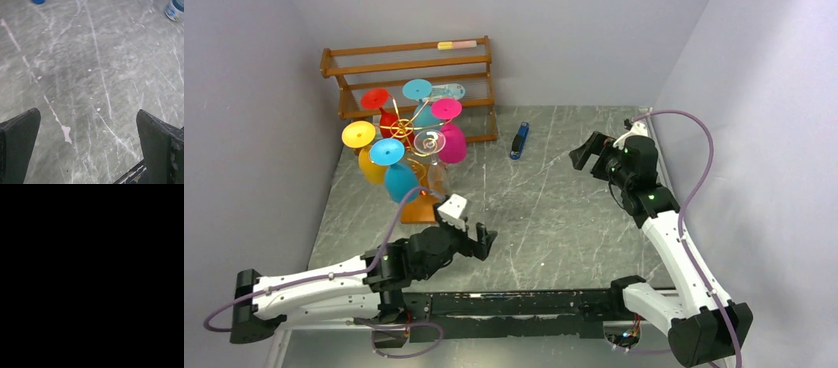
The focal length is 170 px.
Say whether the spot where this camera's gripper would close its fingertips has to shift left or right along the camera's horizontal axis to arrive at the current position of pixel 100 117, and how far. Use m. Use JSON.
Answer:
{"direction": "right", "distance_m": 0.023}

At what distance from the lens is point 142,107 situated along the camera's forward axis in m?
0.37

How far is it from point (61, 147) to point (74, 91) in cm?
11.6

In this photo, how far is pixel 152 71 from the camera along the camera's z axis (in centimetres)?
41.8

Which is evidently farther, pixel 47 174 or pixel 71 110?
pixel 71 110

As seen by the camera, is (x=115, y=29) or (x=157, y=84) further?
(x=115, y=29)

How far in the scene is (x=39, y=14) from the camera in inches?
16.26

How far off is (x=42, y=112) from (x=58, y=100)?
3.9cm

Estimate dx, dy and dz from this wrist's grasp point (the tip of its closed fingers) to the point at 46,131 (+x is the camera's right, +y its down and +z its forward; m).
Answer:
(-0.082, 0.056, 0.164)

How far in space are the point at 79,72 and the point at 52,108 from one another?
0.10 metres

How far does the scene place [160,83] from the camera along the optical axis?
0.41 m

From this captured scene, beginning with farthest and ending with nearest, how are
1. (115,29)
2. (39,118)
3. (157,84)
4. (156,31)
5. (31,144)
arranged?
(156,31)
(115,29)
(157,84)
(39,118)
(31,144)

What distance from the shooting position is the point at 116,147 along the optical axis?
0.33 meters

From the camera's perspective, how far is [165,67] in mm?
433

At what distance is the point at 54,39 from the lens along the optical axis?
39.4 centimetres

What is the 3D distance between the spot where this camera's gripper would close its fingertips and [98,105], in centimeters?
20.6

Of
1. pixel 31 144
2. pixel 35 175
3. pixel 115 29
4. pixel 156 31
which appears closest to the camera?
pixel 31 144

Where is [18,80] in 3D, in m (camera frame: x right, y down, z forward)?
(-0.150, -0.024, 0.339)

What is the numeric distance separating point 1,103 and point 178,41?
48.7 cm

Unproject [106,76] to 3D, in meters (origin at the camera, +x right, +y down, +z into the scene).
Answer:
(0.034, -0.036, 0.385)

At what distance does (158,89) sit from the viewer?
1.318 ft

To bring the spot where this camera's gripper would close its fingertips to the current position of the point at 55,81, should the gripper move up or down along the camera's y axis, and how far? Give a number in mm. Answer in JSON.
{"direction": "up", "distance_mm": 41}

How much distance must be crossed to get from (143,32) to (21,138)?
1.473ft

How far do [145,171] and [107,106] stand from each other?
0.488 feet

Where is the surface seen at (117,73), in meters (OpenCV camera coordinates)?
(0.060, -0.043, 0.393)

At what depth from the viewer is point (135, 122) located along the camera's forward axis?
0.36 meters
